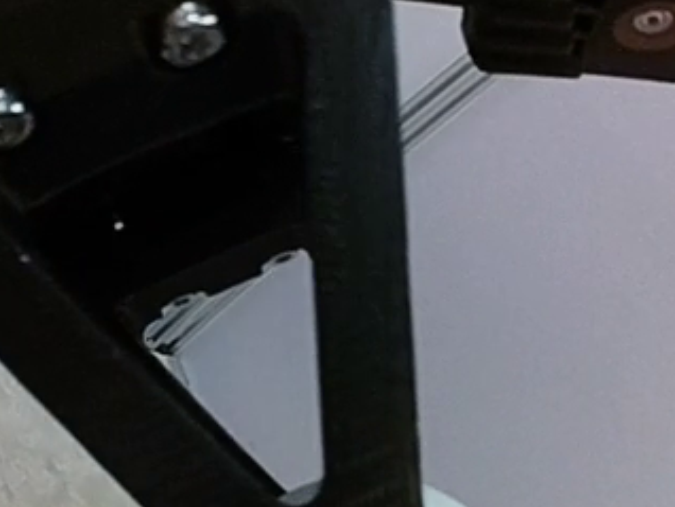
quick q: the spot at (43, 132) farther from cam than the spot at (635, 166)? Return a boolean. false
quick q: the spot at (406, 62) farther from cam than the spot at (66, 438)? Return a boolean. true
quick q: the spot at (28, 421) farther from cam than the spot at (77, 331)? Return a boolean. true
Give the 3D distance separating the spot at (66, 438) and the spot at (28, 421). Measure in centimeters. Roughly is fine. 4 centimetres
Kindly provide the distance between the spot at (147, 124) and the spot at (43, 132). Measure in centimeters. Roughly is fine. 1 centimetre
Could you tell me how far apart the spot at (77, 331) and the spot at (635, 166) really are in centimeters? Roughly is fine. 63 centimetres
